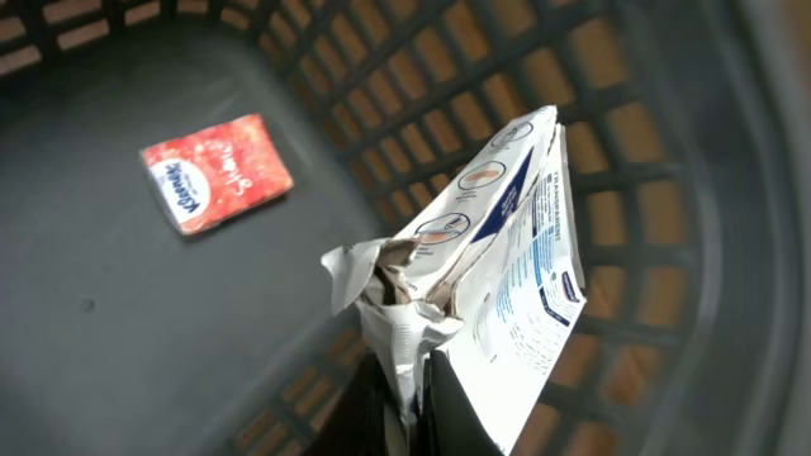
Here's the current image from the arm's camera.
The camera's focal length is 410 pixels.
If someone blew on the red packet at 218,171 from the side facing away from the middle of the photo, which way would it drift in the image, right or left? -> Right.
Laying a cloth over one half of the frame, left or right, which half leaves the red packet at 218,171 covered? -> Left.
